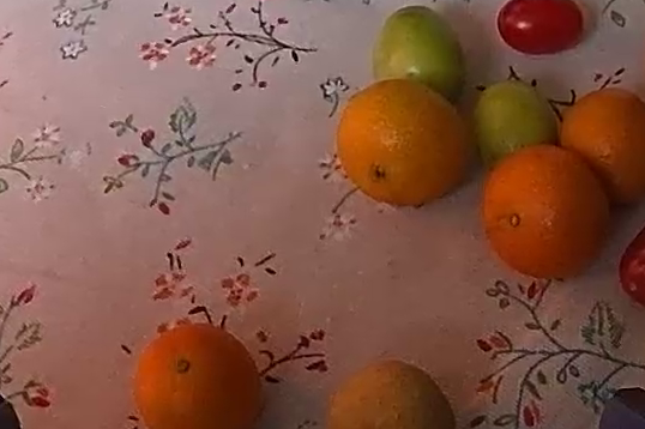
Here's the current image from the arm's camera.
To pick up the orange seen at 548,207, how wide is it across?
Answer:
Around 32 millimetres.
